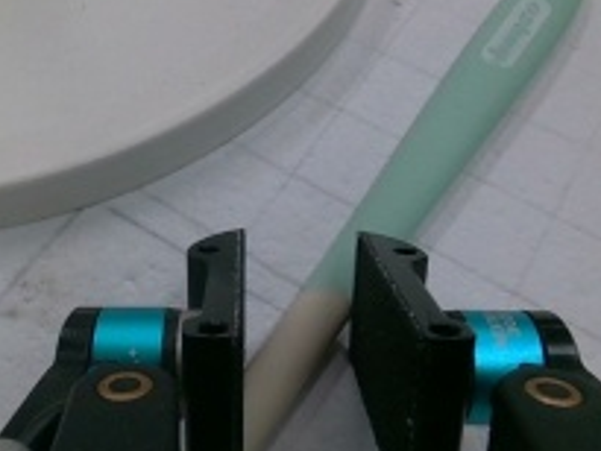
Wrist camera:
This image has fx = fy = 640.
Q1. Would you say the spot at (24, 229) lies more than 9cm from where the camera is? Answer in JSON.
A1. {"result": true}

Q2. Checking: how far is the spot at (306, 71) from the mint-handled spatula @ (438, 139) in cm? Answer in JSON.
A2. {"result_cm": 3.2}

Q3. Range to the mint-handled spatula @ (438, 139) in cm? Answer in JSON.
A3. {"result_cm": 13.1}

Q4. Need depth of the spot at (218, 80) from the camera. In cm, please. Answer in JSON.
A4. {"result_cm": 12.5}

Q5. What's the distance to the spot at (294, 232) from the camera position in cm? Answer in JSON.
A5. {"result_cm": 12.2}

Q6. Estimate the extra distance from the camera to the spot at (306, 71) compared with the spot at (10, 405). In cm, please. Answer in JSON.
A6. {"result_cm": 3.8}

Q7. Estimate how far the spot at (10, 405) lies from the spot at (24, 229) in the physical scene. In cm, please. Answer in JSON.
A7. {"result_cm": 3.4}

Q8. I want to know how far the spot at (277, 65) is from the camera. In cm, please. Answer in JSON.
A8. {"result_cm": 13.0}

